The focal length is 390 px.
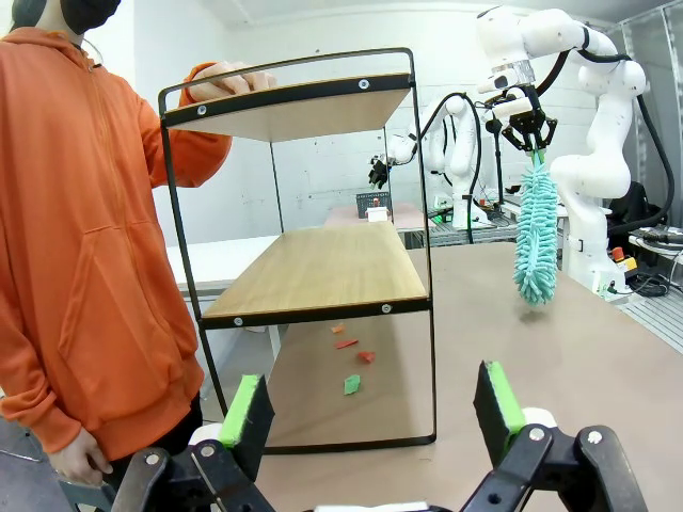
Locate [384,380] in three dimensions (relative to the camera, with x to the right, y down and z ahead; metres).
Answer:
(0.056, 0.153, 0.484)

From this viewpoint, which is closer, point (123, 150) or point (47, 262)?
point (47, 262)

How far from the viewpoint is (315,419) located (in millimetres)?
418

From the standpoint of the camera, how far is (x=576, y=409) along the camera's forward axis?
1.172 feet

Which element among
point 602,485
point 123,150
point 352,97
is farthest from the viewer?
point 123,150

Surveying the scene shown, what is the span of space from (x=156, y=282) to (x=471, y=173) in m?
1.80

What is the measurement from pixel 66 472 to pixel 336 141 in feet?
11.20

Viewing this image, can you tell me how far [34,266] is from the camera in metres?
0.32

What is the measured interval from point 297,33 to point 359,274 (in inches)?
138.32

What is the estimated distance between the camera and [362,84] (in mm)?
267

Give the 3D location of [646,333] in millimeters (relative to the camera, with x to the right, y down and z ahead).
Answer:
(479, 112, 467)

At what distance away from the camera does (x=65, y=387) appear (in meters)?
0.35

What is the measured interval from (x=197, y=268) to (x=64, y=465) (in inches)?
35.75

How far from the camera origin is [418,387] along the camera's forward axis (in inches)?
17.95

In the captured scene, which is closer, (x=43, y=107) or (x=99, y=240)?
(x=43, y=107)

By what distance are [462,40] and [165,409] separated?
380.4cm

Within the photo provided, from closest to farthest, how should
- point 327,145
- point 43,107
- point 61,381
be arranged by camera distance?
point 43,107, point 61,381, point 327,145

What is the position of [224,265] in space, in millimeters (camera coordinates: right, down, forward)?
(-375, 10, 1203)

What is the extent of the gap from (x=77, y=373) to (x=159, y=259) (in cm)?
20.8

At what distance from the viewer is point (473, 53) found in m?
3.18

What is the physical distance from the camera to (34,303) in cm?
32.0

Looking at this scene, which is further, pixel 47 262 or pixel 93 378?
pixel 93 378

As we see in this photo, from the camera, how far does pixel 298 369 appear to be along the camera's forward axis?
1.757 feet
